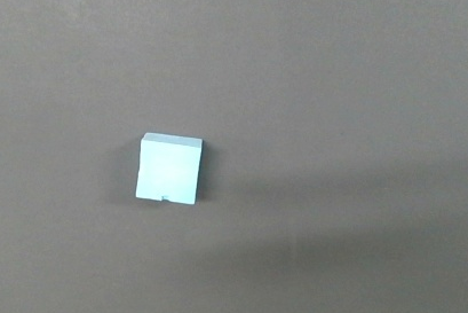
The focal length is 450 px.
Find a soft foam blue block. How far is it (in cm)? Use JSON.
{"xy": [171, 157], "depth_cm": 44.2}
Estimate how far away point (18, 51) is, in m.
0.468
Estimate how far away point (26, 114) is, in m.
0.487
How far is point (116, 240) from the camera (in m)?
0.527
